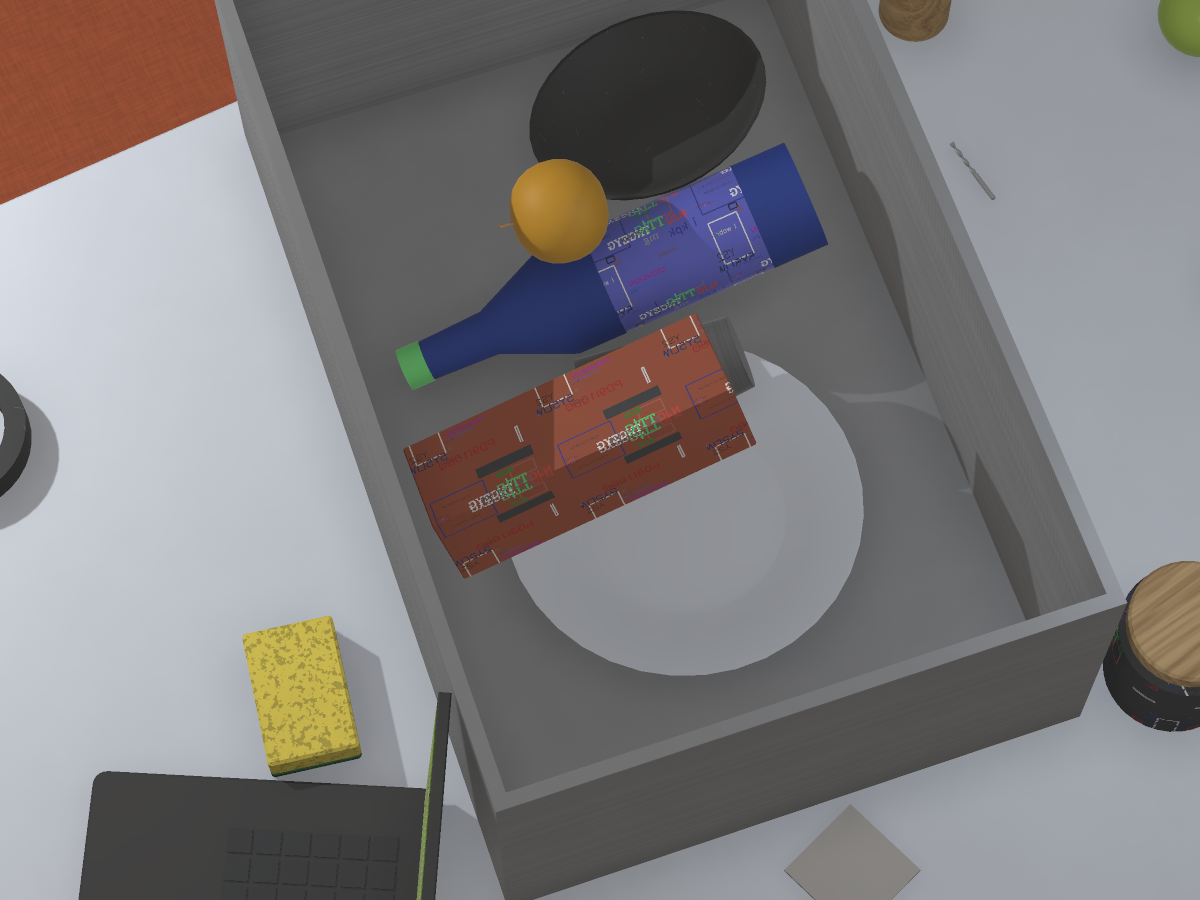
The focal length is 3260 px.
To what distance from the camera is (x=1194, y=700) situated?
2090 millimetres

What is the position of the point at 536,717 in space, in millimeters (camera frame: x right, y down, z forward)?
(-42, 177, 2160)

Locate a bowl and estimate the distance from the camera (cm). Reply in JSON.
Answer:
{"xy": [651, 102], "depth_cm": 230.8}

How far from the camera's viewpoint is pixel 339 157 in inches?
91.44

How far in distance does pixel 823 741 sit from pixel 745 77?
516 mm

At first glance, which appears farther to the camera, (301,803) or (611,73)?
(611,73)

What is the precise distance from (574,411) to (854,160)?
308 millimetres

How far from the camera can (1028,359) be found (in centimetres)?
226.2

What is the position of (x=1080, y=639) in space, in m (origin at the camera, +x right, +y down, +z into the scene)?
(0.295, 0.116, 1.996)

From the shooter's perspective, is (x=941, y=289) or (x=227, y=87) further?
(x=227, y=87)

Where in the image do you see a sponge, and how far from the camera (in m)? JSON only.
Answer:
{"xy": [301, 696], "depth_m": 2.141}

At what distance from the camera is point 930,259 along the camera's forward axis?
2131mm

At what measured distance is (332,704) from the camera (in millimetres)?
2139

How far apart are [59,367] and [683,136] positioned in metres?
0.464

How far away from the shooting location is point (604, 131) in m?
2.306

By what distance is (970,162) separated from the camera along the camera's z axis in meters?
2.321

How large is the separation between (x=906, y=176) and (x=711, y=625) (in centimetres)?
32.5

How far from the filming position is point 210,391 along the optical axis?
7.402ft

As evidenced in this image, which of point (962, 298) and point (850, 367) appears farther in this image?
point (850, 367)
